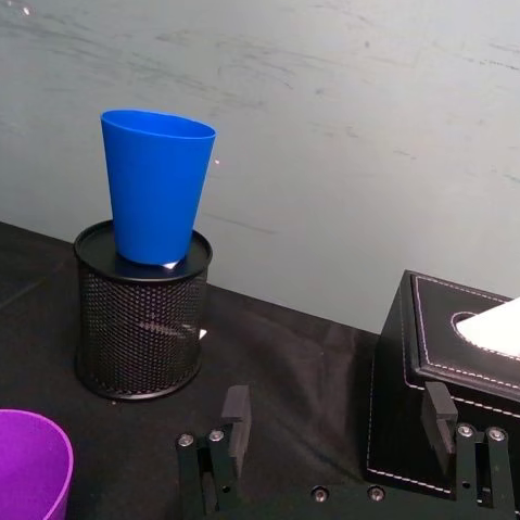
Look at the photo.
Tell me how wide the blue cup seen at <157, 151> is. 51 millimetres
How long is the blue cup seen at <157, 151>? 94 millimetres
